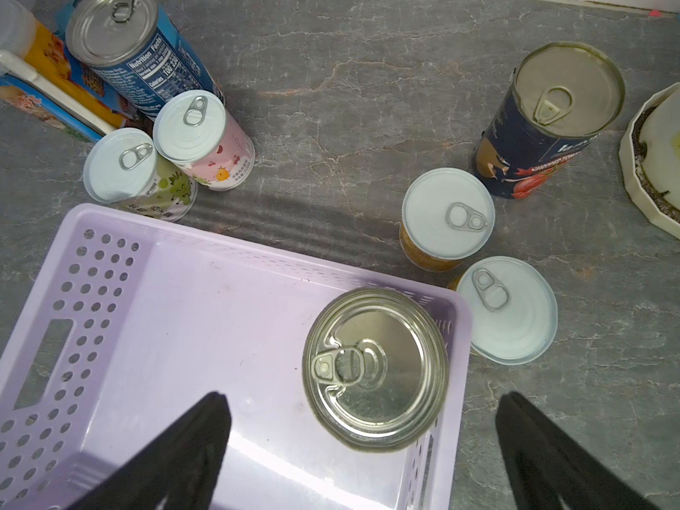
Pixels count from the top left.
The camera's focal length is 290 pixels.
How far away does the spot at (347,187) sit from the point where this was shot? 31.2 centimetres
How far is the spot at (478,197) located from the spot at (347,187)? 13.7 centimetres
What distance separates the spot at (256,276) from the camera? 30.5 centimetres
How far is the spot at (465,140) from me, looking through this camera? 30.3 centimetres
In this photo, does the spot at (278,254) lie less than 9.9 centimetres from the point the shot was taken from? no
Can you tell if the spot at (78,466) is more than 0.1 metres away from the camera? yes
